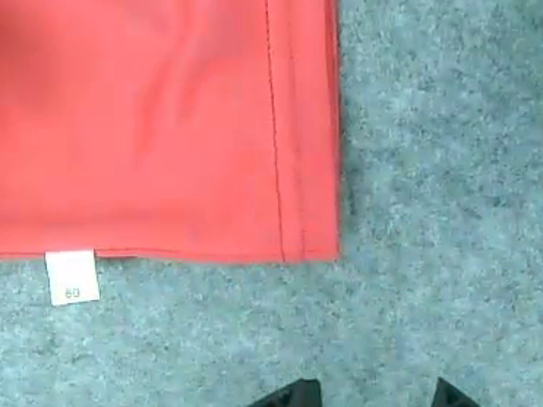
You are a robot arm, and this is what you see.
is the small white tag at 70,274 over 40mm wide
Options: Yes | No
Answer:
No
